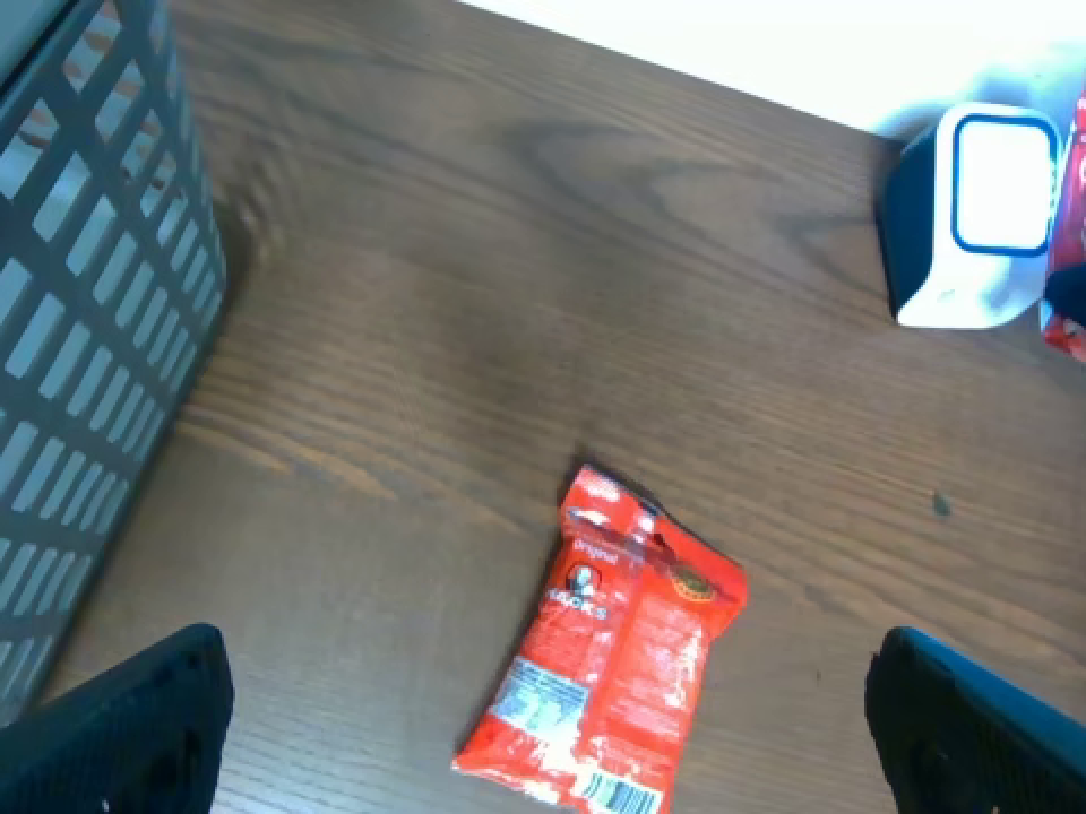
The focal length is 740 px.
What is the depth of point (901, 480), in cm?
46.5
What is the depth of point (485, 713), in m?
0.386
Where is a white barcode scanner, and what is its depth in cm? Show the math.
Position in the image: (962, 213)
Edges: (956, 327), (974, 102)
Apparent span = sqrt((974 - 956)^2 + (327 - 102)^2) = 226 px
Physical span: about 14.1 cm
Distance = focal length * physical span / apparent span = 740 * 14.1 / 226 = 46.2 cm
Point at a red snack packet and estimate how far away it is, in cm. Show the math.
Position in the image: (580, 733)
Edges: (532, 621), (697, 691)
Apparent span = sqrt((697 - 532)^2 + (691 - 621)^2) = 179 px
Physical span: about 9.2 cm
Distance = focal length * physical span / apparent span = 740 * 9.2 / 179 = 38.0 cm
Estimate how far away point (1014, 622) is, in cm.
44.8
